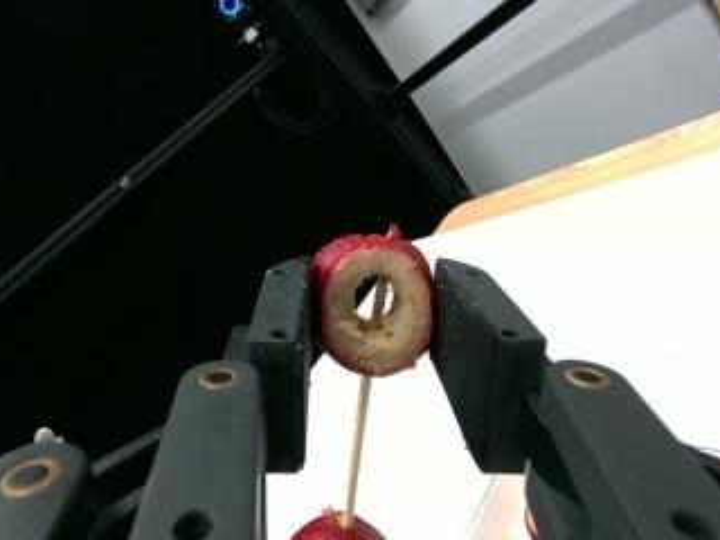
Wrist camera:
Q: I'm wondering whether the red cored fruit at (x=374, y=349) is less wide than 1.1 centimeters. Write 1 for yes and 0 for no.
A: 0
